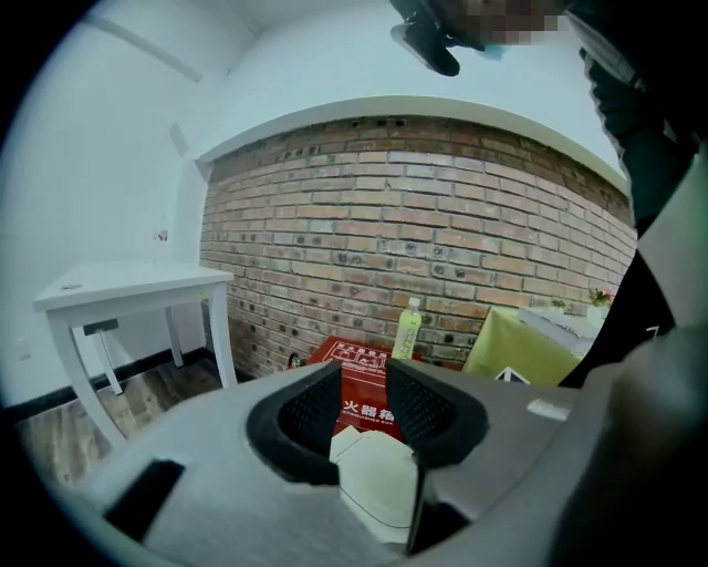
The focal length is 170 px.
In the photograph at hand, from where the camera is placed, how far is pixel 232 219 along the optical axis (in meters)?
0.760

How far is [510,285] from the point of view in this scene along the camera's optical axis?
465 mm

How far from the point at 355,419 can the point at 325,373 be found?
0.537 meters

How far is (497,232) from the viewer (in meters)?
0.465

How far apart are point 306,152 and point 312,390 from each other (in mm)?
853

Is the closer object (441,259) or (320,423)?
(320,423)

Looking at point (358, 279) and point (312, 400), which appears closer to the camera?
point (312, 400)

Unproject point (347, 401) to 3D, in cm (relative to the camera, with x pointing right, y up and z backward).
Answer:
(-3.0, -37.3, -44.5)

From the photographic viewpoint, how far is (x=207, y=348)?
93.9cm

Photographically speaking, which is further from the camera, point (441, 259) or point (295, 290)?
point (295, 290)

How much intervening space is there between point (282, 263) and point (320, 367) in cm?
68.1

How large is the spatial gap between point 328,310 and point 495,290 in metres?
0.623

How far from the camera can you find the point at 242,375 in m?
0.849

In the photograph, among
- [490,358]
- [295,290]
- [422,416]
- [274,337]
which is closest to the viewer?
[422,416]

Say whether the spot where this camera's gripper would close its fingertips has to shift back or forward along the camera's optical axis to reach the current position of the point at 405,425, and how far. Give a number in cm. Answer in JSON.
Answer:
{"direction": "back", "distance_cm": 3.4}

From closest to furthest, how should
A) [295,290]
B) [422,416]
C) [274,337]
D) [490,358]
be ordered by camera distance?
1. [422,416]
2. [490,358]
3. [295,290]
4. [274,337]

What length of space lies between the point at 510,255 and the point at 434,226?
297 millimetres

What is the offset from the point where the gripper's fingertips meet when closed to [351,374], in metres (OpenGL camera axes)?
(-0.026, -0.217, -0.328)

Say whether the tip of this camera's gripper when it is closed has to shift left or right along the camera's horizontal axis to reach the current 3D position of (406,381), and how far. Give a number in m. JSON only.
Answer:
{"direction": "right", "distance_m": 0.019}

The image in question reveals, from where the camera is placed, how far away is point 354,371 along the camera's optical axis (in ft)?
1.484

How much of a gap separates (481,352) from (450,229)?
0.434 meters

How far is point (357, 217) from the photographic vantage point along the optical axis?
58.8 centimetres

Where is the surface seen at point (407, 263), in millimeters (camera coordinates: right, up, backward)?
(172, 59, -557)

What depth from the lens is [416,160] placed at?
0.513m

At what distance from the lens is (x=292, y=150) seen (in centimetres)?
63.4

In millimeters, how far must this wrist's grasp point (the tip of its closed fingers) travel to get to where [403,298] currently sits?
485

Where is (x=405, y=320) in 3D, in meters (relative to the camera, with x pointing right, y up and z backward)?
(0.139, -0.117, -0.465)
